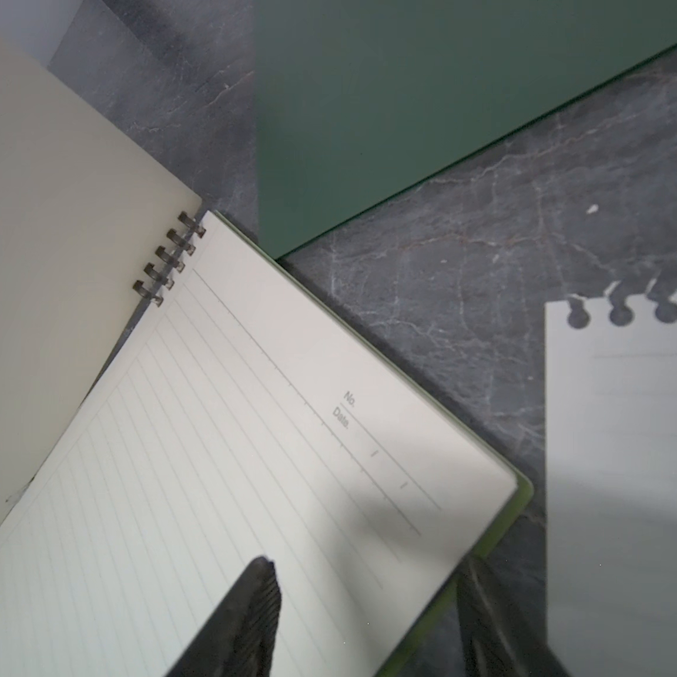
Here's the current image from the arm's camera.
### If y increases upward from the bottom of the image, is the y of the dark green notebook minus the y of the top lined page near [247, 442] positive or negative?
Positive.

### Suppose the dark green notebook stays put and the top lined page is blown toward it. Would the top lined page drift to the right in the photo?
Yes.

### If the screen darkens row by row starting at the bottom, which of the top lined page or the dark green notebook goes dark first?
The top lined page.

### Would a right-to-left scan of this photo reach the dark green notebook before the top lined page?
Yes.

